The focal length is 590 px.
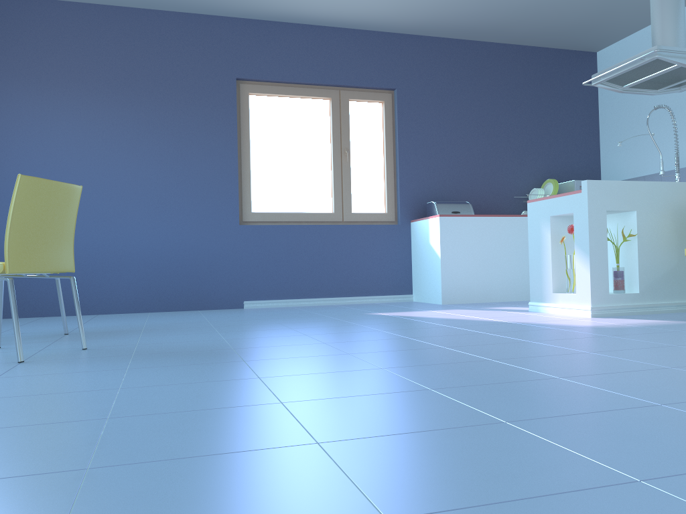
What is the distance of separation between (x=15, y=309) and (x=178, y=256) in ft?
8.92

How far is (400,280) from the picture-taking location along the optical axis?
547 cm

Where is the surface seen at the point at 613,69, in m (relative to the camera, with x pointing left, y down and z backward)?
(-1.80, -1.24, -3.95)

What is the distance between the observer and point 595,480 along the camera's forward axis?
2.83 ft

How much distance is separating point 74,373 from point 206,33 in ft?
12.6

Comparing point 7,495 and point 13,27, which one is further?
point 13,27

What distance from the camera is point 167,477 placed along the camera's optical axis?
3.02ft

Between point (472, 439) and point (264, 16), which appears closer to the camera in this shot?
point (472, 439)

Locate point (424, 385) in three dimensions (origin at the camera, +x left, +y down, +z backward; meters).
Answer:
(-0.22, 0.34, -1.58)

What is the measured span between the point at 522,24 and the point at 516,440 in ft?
16.9

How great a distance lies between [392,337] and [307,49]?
345 centimetres

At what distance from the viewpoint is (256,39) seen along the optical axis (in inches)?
203

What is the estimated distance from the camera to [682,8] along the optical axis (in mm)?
3975

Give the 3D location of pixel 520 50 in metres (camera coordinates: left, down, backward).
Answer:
(-1.76, -2.05, -5.90)

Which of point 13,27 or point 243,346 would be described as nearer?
point 243,346

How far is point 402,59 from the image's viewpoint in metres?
5.54

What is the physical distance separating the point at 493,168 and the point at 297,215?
201 centimetres

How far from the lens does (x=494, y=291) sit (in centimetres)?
507

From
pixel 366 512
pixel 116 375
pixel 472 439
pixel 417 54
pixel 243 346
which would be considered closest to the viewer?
pixel 366 512

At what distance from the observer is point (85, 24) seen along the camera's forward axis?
4.75 metres

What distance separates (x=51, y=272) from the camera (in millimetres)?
2448

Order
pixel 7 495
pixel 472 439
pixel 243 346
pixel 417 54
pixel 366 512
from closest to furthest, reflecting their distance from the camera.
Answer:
1. pixel 366 512
2. pixel 7 495
3. pixel 472 439
4. pixel 243 346
5. pixel 417 54

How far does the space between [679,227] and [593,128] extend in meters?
2.78
